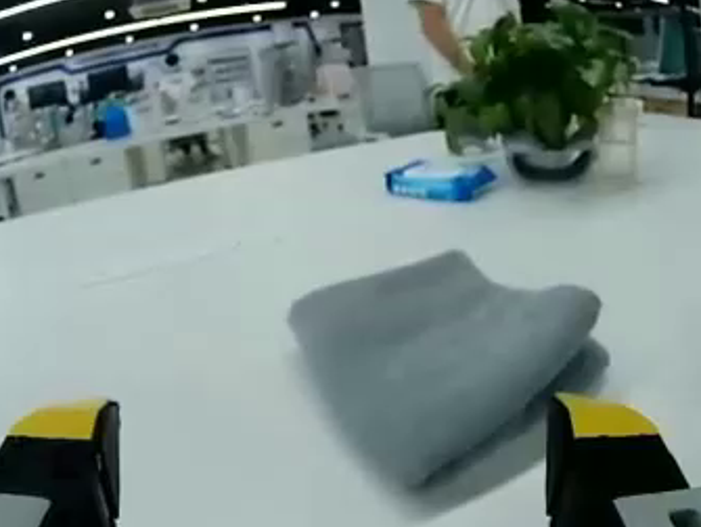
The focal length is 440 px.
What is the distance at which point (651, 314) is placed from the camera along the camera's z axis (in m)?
0.333

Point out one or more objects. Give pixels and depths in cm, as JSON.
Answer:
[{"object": "white counter", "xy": [162, 335], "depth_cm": 40.6}]

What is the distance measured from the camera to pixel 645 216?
534mm

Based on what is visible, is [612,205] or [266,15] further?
[266,15]

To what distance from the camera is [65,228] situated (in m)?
0.815

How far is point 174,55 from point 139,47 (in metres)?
0.610

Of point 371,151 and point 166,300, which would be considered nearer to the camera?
point 166,300

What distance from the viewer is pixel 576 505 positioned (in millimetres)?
69

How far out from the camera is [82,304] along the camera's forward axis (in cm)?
47.9

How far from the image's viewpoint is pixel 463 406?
23.9 cm

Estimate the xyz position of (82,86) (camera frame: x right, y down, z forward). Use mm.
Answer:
(-3265, -2099, 4394)

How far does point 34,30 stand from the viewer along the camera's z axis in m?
4.219

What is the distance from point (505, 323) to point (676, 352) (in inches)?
6.35

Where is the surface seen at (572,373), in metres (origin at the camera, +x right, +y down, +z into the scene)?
(0.163, 0.084, 0.292)

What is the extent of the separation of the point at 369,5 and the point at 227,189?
3.765 metres

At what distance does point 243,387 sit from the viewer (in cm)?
32.7

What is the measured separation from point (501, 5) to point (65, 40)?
223.60 inches

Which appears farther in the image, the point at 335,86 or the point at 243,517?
the point at 335,86
